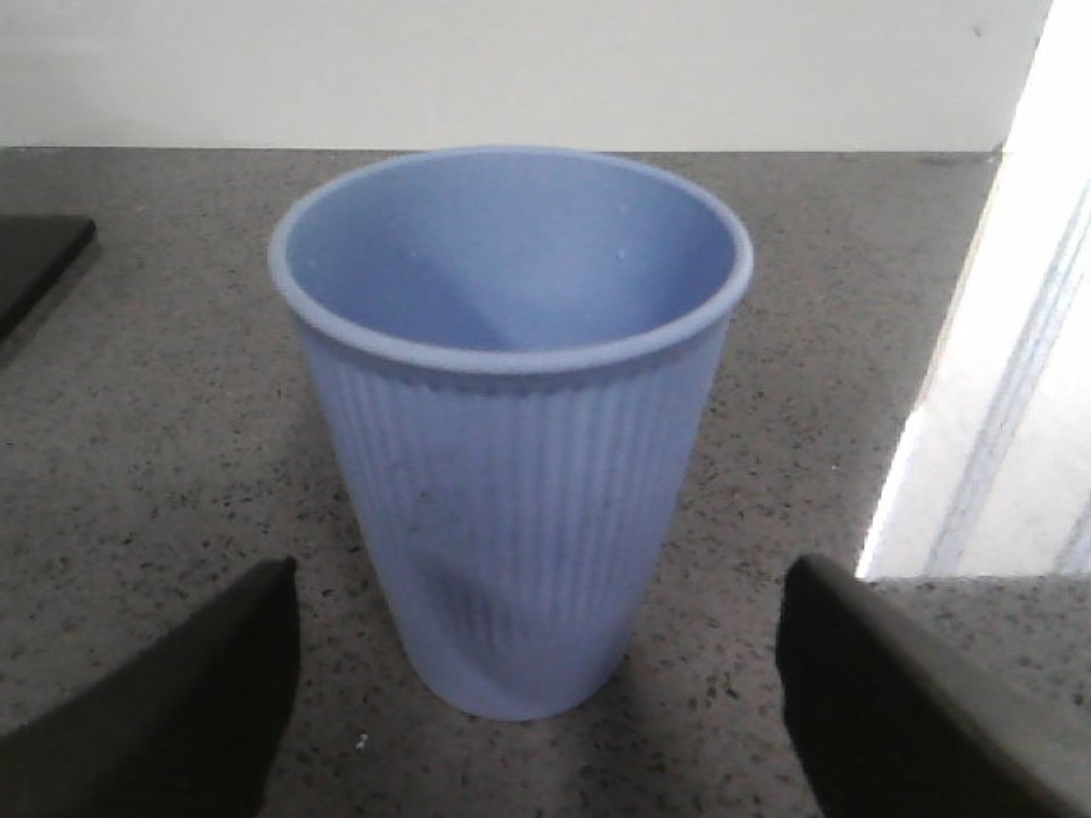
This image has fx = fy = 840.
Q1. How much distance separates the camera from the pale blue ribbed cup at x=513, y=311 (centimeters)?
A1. 19.3 centimeters

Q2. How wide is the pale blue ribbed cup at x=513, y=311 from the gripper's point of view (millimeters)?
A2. 69 millimeters

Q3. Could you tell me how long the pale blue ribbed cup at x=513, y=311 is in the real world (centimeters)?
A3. 10.4 centimeters

